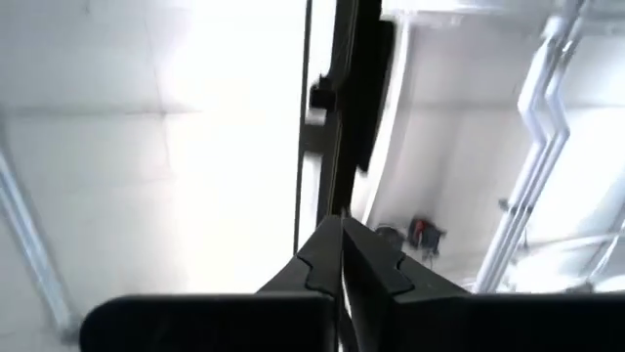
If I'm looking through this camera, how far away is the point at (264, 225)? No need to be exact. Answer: 2.0 metres
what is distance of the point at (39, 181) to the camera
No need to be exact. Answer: 1.5 metres
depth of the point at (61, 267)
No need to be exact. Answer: 1.8 metres
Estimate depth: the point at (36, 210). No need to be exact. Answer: 1.6 metres
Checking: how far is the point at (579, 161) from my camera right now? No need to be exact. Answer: 2.7 metres
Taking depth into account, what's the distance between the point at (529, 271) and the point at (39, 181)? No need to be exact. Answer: 4.3 metres
